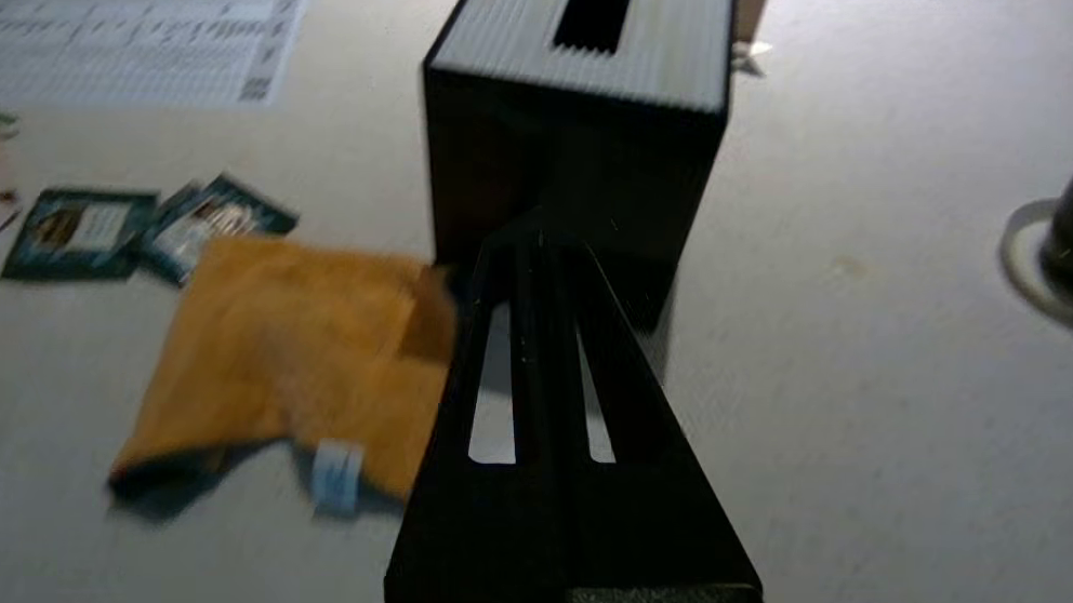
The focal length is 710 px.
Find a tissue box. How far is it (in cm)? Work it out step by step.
Pixel: (546, 85)
Endpoints: (426, 117), (716, 149)
Size in pixels = √((716 - 426)² + (149 - 117)²) = 292 px
Real size ≈ 12.6 cm
Depth = focal length × real size / size in pixels = 710 × 12.6 / 292 = 30.6 cm
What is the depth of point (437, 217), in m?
0.362
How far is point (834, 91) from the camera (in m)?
0.552
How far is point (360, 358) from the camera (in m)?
0.367
